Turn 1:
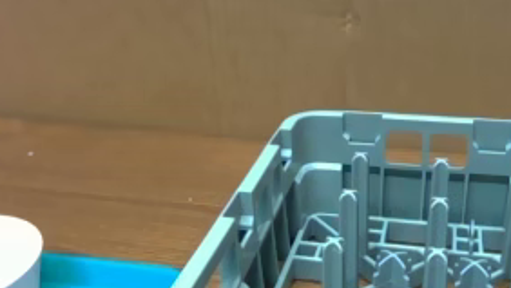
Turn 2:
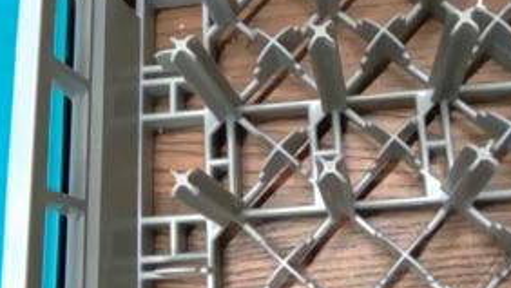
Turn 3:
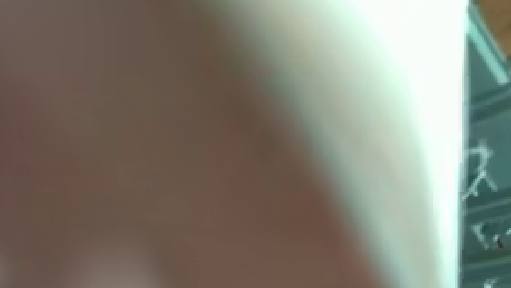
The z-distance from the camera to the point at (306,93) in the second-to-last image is 0.300 m.
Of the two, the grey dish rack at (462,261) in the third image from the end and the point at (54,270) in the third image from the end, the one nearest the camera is the grey dish rack at (462,261) in the third image from the end.
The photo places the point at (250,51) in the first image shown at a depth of 0.639 m.
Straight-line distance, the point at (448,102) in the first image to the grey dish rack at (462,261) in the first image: 0.249 m.
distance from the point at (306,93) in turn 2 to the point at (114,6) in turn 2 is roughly 0.101 m
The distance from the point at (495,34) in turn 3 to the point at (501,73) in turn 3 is 0.020 m.
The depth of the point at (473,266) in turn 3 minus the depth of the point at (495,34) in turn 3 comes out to -0.048 m.
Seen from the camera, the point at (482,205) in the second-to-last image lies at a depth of 0.268 m.
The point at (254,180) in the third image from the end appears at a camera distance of 0.350 m.
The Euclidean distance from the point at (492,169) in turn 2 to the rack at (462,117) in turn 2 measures 0.089 m.
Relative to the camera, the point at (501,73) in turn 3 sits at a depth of 0.299 m.
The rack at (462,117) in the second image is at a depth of 0.281 m.
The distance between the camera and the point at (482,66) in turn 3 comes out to 0.301 m.
